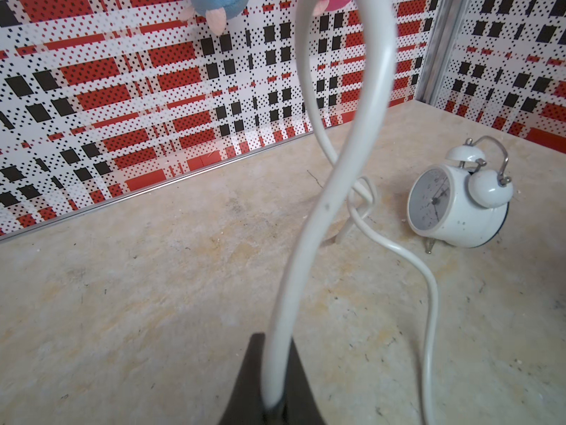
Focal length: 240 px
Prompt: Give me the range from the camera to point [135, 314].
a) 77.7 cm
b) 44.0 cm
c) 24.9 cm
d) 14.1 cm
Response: c)

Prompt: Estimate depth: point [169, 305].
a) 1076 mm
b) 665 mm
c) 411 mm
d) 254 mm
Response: d)

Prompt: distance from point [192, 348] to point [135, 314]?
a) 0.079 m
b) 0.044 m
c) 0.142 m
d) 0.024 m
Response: a)

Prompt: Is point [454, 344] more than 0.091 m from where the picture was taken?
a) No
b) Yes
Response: b)

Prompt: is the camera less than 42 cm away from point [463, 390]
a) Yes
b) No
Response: a)

